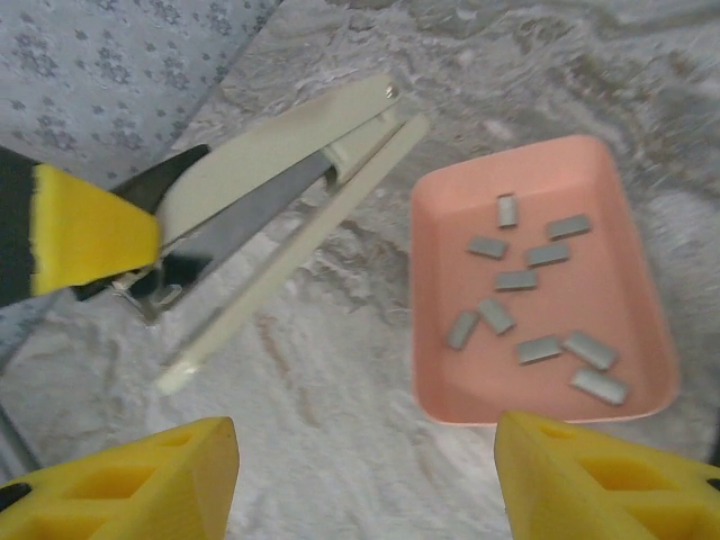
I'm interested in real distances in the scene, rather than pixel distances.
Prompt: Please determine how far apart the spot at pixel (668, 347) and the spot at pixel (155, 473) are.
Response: 0.226 metres

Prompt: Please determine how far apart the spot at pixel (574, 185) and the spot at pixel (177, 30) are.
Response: 0.596 metres

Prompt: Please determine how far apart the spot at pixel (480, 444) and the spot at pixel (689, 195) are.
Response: 0.209 metres

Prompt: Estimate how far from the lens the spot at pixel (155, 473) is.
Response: 0.069 metres

